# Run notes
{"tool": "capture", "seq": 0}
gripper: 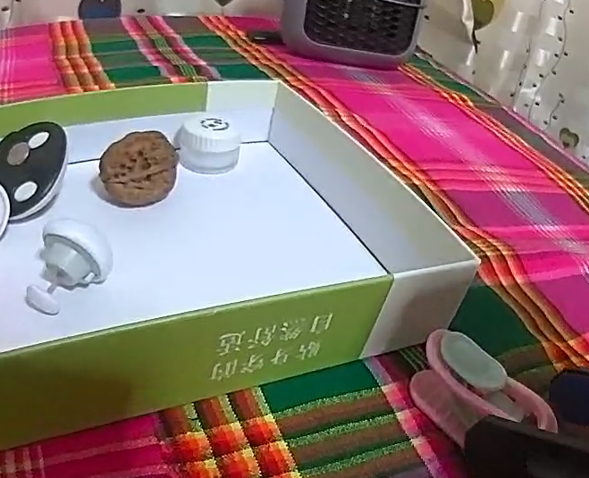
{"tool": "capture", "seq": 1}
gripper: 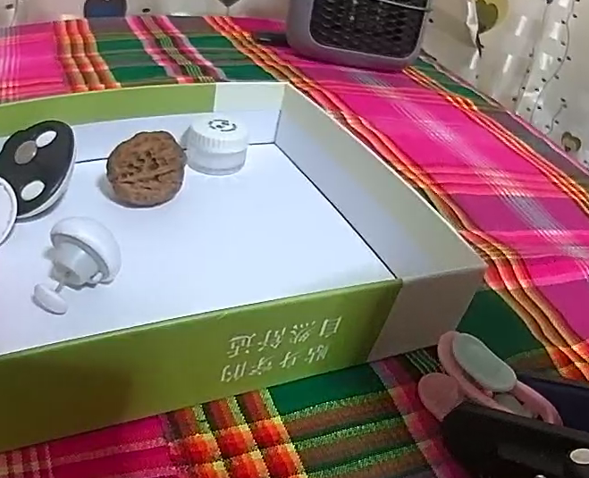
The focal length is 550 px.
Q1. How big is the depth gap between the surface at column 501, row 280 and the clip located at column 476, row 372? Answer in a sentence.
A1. The gap is 8.1 centimetres.

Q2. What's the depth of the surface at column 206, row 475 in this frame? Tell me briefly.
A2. Roughly 12.7 centimetres from the viewpoint.

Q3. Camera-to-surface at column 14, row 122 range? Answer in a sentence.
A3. The camera is 20.9 centimetres from the surface at column 14, row 122.

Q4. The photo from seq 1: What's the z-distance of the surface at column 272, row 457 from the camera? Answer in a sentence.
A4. I'd say 13.5 centimetres.

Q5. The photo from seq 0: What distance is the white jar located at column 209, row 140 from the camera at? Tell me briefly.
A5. Approximately 23.5 centimetres.

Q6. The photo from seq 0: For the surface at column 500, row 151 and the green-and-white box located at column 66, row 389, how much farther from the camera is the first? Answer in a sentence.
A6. The surface at column 500, row 151 is farther by 24.2 centimetres.

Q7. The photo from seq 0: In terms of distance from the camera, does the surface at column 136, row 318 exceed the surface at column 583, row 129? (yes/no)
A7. No

